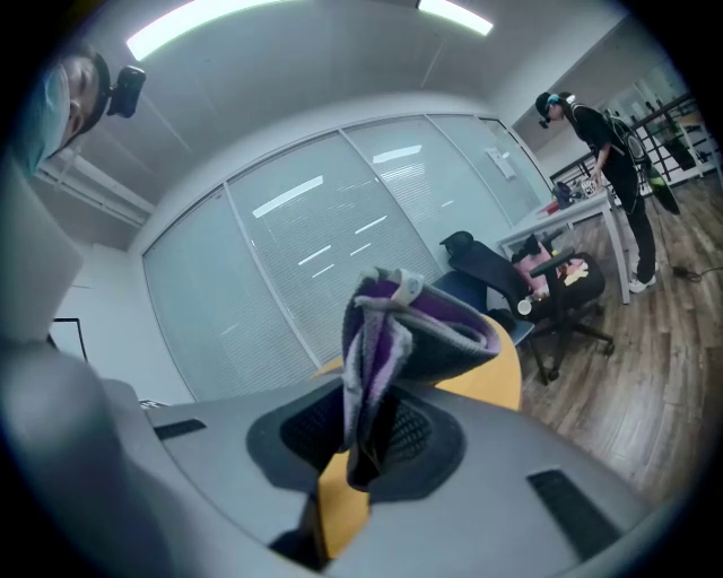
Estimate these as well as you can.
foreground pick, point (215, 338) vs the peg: Not found.
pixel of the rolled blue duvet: Can't see any rolled blue duvet.
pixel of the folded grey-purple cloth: (399, 340)
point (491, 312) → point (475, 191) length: 120.2 cm.
